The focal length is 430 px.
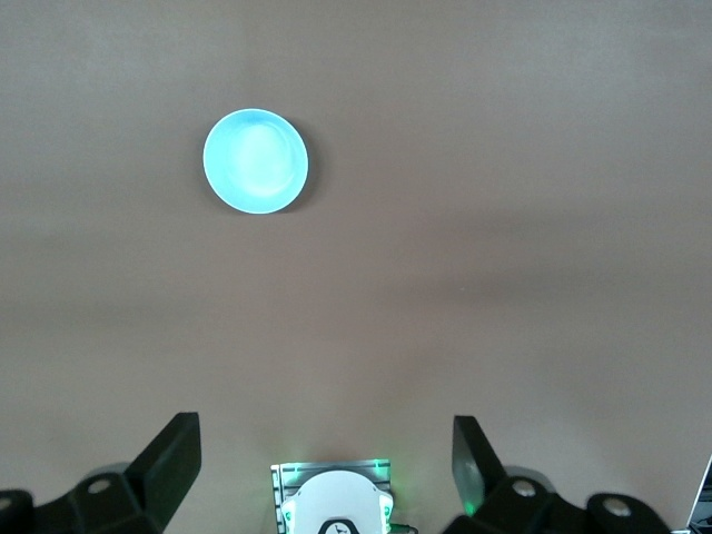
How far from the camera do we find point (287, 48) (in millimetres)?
503

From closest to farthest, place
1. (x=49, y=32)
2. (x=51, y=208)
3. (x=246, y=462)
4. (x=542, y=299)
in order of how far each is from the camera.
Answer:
(x=49, y=32) → (x=51, y=208) → (x=542, y=299) → (x=246, y=462)

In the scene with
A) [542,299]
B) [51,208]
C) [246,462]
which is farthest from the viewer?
[246,462]

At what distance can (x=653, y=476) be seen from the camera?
766mm

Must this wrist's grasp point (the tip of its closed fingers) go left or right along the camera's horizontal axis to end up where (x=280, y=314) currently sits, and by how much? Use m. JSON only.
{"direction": "left", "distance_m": 0.100}

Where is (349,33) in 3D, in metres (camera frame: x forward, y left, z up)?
(0.502, 0.011, 0.276)

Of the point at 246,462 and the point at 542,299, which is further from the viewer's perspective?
the point at 246,462

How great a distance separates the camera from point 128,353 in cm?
61.6

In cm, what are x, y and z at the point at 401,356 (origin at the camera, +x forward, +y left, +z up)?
(64.8, -6.3, -13.2)

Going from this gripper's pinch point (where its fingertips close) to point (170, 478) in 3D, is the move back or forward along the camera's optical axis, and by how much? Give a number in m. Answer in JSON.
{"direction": "back", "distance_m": 0.037}

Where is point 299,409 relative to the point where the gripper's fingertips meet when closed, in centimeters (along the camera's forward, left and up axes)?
(50.4, 8.1, -16.0)

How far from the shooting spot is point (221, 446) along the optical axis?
0.681 metres

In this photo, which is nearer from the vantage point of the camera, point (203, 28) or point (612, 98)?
point (203, 28)

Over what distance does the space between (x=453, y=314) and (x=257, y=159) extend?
347 millimetres

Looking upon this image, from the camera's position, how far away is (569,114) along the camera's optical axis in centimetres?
54.8

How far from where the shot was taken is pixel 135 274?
57.9cm

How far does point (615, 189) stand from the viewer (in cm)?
58.6

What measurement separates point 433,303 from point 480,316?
2.97 inches

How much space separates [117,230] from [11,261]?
14.8 centimetres

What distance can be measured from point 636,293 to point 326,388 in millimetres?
490

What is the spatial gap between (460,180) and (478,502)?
49.6 centimetres

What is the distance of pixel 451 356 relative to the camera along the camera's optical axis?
655mm

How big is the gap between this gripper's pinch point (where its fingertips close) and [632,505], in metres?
0.100

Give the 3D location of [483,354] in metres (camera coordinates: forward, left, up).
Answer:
(0.657, -0.190, -0.131)

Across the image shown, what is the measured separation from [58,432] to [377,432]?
49.2cm

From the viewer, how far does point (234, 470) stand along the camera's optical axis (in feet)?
2.287

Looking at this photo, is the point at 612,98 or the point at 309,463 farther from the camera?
the point at 309,463
